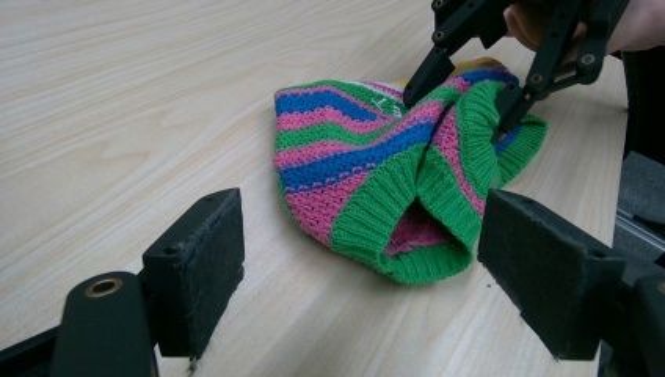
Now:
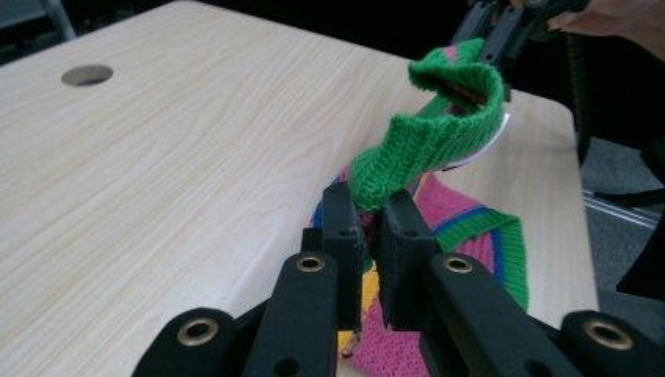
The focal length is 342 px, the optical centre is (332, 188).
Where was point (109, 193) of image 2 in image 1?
[149, 18]
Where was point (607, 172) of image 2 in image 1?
[654, 199]
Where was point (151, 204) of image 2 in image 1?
[186, 35]
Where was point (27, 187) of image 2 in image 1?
out of view
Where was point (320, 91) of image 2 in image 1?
out of view
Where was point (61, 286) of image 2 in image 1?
[89, 69]
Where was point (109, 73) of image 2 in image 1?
out of view
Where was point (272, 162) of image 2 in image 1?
[310, 33]
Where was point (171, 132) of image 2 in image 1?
out of view
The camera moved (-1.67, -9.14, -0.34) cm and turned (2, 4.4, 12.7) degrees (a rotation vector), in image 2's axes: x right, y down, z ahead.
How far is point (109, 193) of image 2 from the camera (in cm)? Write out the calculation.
Match in image 1: (149, 18)
Lens distortion: small
With the camera's turn undone = (149, 18) rotated by (-2, -4.4, -12.7) degrees = (83, 73)
Parallax in y = 73 - 193 = -120 px
Pixels from centre = 73 - 188 = -115 px
Depth = (focal length · move down - pixels from centre · move ahead) / parallax = (342 · (-9.14) - (-115) · (-0.34)) / (-120) = (-3125.88 - 39.1) / (-120) = -3164.98 / (-120) = 26.4 cm
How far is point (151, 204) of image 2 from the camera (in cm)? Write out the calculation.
Match in image 1: (186, 35)
Lens distortion: small
With the camera's turn undone = (186, 35) rotated by (-2, -4.4, -12.7) degrees = (126, 83)
Parallax in y = 83 - 204 = -121 px
Pixels from centre = 83 - 188 = -105 px
Depth = (focal length · move down - pixels from centre · move ahead) / parallax = (342 · (-9.14) - (-105) · (-0.34)) / (-121) = (-3125.88 - 35.7) / (-121) = -3161.58 / (-121) = 26.1 cm
